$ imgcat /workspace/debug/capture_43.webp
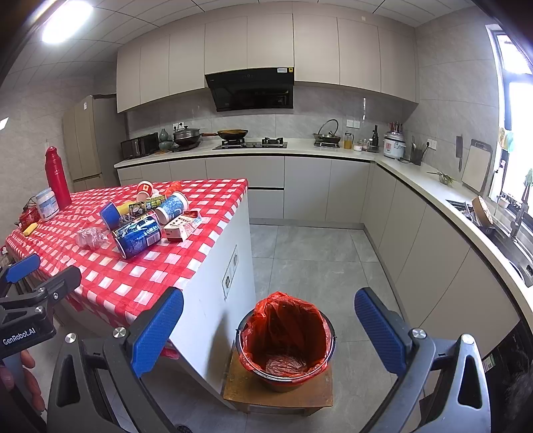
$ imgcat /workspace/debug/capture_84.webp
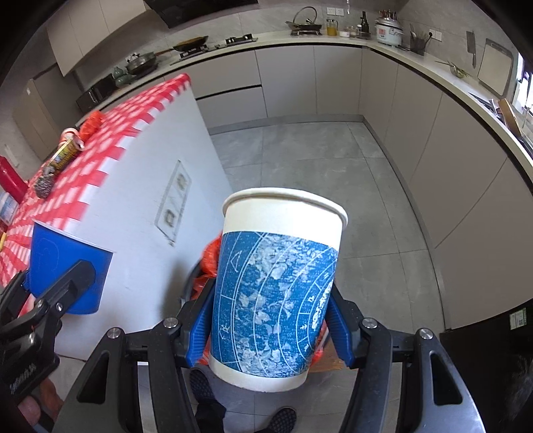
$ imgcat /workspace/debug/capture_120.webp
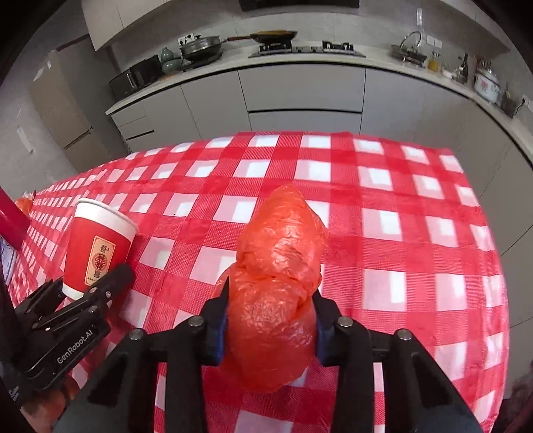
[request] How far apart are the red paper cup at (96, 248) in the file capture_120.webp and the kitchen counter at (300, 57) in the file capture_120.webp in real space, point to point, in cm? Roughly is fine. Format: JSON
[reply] {"value_cm": 129}
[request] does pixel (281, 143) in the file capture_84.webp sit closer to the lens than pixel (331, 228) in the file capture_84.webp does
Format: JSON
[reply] {"value": false}
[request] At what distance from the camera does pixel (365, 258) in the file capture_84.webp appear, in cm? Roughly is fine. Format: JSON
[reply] {"value_cm": 98}
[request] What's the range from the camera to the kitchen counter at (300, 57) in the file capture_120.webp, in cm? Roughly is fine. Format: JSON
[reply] {"value_cm": 86}
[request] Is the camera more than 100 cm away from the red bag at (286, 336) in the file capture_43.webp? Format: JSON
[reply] {"value": false}
